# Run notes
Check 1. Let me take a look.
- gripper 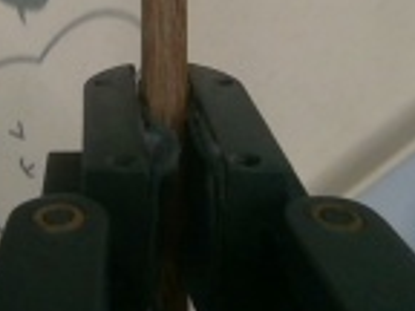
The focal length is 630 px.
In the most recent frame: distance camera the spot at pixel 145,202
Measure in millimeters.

From where the picture was taken, the spot at pixel 145,202 is about 78 millimetres away.

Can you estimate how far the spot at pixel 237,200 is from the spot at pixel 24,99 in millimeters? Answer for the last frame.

Measured point to point, the spot at pixel 24,99 and the spot at pixel 237,200 are 124 millimetres apart.

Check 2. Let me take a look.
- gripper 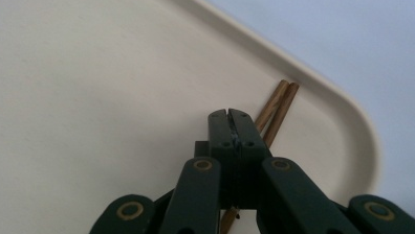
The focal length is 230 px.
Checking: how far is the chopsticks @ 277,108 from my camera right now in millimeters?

The camera sees the chopsticks @ 277,108 at a depth of 116 millimetres.

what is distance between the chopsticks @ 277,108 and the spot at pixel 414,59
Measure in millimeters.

Between the chopsticks @ 277,108 and the spot at pixel 414,59, the distance is 80 millimetres.

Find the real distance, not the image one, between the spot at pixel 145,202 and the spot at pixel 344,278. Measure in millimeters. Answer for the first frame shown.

The spot at pixel 145,202 and the spot at pixel 344,278 sit about 25 millimetres from each other.

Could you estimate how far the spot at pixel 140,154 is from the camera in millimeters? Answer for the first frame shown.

The distance from the camera to the spot at pixel 140,154 is 80 millimetres.

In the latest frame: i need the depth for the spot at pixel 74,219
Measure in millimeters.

Along the camera's viewing axis, the spot at pixel 74,219 is 116 millimetres out.

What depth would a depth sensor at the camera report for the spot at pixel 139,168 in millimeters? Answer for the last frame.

Seen from the camera, the spot at pixel 139,168 lies at a depth of 117 millimetres.

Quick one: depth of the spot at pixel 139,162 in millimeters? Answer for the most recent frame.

Measured from the camera, the spot at pixel 139,162 is 117 millimetres away.

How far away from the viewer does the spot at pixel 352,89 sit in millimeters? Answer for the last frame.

The distance between the lens and the spot at pixel 352,89 is 119 millimetres.

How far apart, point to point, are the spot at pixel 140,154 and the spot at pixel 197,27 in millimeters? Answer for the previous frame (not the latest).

A string stretched from the spot at pixel 140,154 to the spot at pixel 197,27 would measure 117 millimetres.

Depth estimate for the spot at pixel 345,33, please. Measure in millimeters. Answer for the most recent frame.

The depth of the spot at pixel 345,33 is 122 millimetres.

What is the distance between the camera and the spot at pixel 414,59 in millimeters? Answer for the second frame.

From the lens, the spot at pixel 414,59 is about 120 millimetres away.

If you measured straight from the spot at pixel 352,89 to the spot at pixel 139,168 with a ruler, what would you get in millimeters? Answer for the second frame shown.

The real-world distance between the spot at pixel 352,89 and the spot at pixel 139,168 is approximately 119 millimetres.

